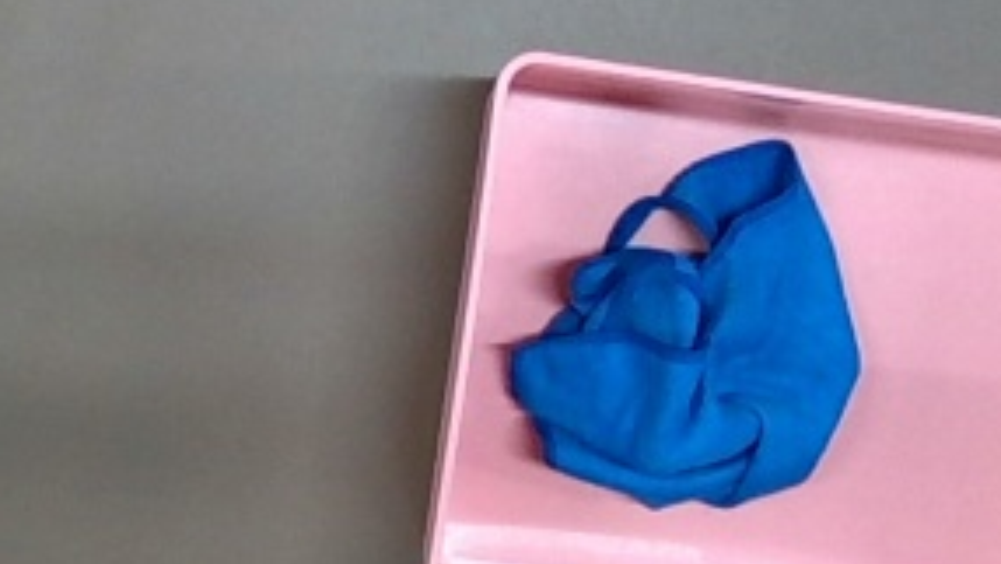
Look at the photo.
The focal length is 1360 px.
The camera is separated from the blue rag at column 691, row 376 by 554 mm.
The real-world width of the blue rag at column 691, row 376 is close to 147 mm.
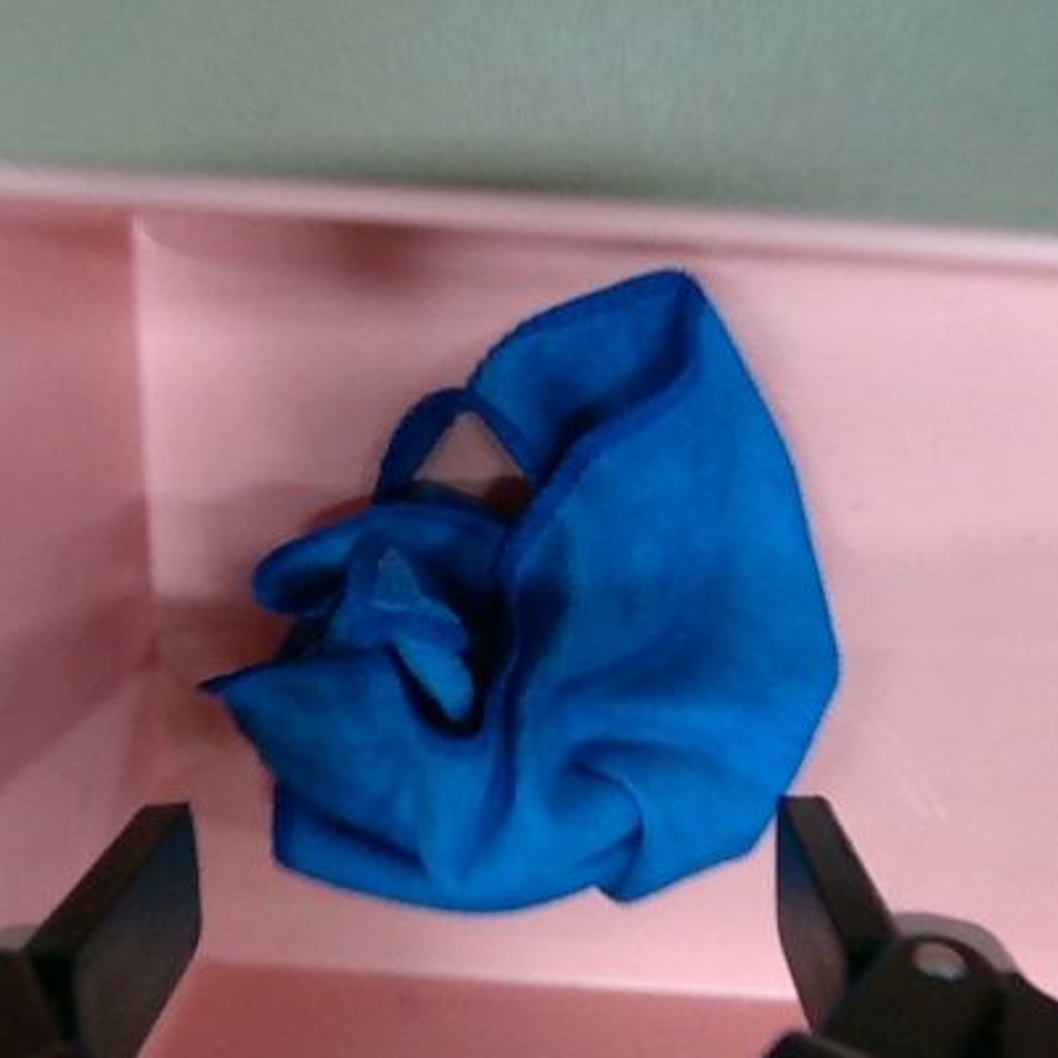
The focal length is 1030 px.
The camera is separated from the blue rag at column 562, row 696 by 228 mm.
